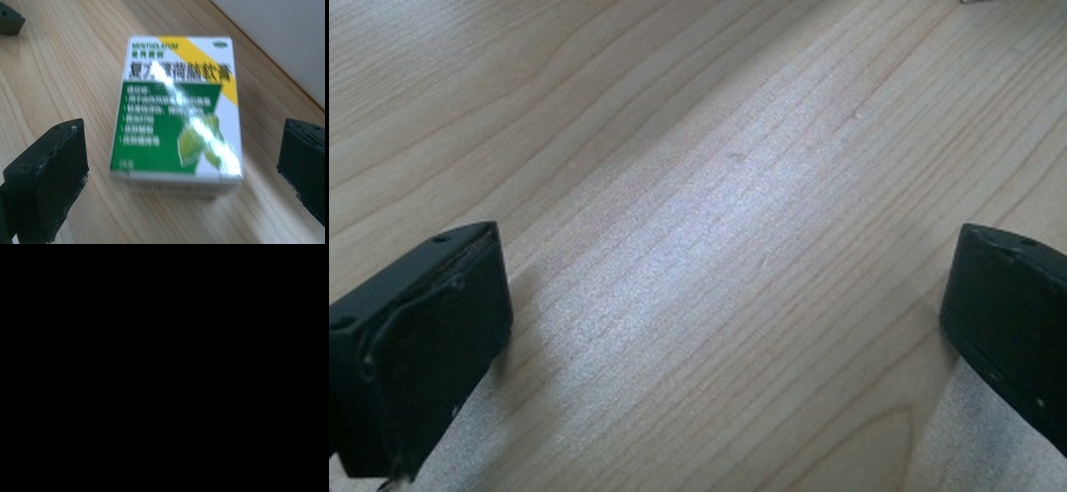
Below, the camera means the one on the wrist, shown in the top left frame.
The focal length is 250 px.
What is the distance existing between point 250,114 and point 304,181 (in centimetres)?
6.5

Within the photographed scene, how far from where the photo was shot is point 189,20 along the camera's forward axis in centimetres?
17.3

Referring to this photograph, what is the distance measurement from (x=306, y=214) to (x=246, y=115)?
0.057m

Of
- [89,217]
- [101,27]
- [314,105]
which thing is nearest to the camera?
[89,217]

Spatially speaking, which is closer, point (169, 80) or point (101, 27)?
point (169, 80)

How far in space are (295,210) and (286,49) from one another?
8.8cm

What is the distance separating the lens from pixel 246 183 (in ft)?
0.410

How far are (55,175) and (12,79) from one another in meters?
0.119

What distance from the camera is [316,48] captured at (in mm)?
123

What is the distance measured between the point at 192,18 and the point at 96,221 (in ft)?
0.474

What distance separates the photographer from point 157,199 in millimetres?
123

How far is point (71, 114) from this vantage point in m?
0.146

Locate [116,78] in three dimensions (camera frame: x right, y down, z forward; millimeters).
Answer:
(-29, -28, 155)

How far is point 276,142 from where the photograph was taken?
0.134m

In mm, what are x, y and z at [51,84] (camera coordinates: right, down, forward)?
(-71, -24, 156)

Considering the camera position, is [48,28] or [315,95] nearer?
[315,95]

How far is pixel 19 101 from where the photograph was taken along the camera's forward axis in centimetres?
15.1

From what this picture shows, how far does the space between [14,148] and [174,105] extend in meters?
0.102

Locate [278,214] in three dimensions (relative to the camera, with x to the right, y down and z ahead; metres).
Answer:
(0.056, 0.044, 0.119)

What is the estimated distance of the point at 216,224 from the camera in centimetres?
11.8

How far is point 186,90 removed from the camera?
0.317 feet

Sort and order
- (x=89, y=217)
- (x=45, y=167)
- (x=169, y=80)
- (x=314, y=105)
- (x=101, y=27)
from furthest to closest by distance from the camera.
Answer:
(x=101, y=27)
(x=314, y=105)
(x=89, y=217)
(x=169, y=80)
(x=45, y=167)
